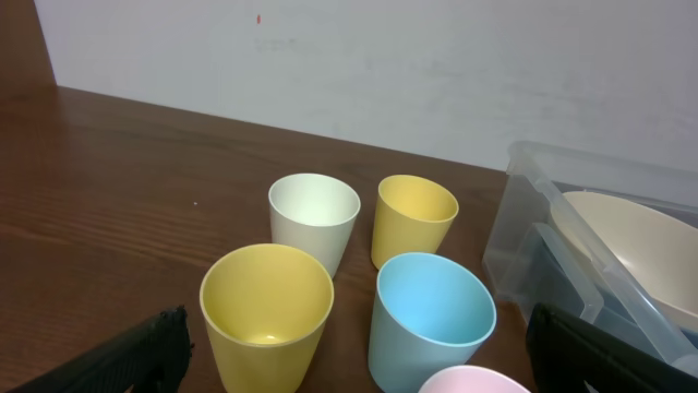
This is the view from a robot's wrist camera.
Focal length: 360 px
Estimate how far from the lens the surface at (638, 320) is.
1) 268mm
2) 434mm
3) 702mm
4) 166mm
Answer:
4
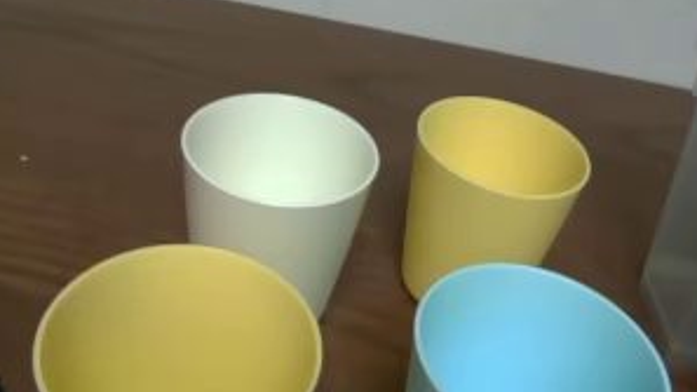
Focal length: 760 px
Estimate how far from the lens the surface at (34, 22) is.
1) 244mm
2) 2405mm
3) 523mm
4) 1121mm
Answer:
3
